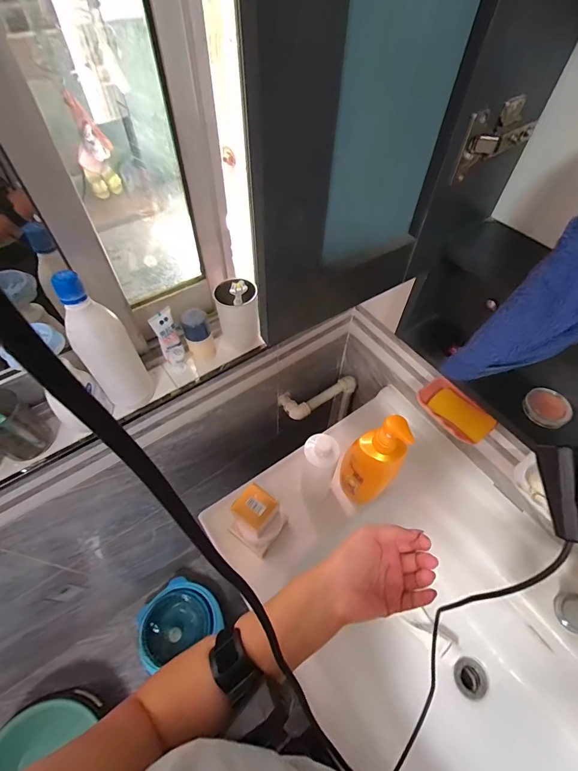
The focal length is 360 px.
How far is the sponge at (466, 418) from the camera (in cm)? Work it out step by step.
Endpoints: (433, 395), (487, 436)
Actual size ~ 12.0 cm
Size in pixels = sqrt((487 - 433)**2 + (436 - 395)**2) = 68 px
Depth = focal length * actual size / size in pixels = 360 * 12.0 / 68 = 63.5 cm
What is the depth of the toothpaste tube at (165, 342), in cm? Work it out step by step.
Endpoints: (157, 312), (182, 366)
Actual size ~ 10.3 cm
Size in pixels = sqrt((182 - 157)**2 + (366 - 312)**2) = 60 px
Depth = focal length * actual size / size in pixels = 360 * 10.3 / 60 = 61.8 cm
